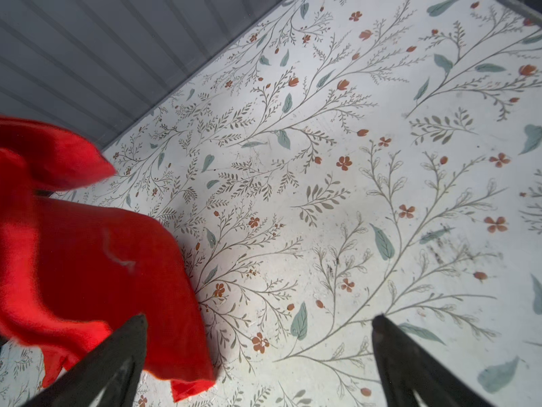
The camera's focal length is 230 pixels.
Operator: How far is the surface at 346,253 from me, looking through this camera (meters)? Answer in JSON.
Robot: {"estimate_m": 0.238}
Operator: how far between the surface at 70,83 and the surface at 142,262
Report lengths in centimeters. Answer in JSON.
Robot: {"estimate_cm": 41.8}
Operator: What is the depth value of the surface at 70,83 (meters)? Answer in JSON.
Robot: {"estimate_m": 0.421}
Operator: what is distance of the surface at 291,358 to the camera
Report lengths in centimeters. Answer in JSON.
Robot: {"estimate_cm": 23.0}
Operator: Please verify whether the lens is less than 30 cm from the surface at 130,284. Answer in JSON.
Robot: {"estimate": true}
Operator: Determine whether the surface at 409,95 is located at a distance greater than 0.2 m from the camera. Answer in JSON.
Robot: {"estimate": true}
